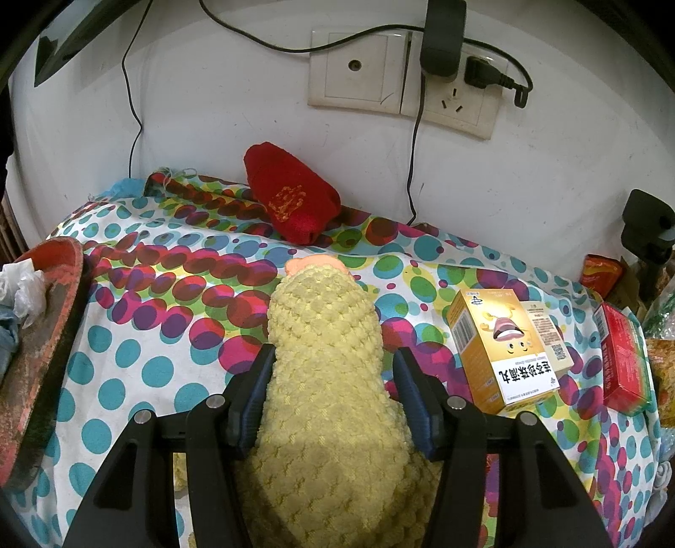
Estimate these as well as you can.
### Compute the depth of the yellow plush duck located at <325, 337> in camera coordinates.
4.1 in

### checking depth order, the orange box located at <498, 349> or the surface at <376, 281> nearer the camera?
the orange box located at <498, 349>

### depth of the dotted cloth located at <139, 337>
5.7 in

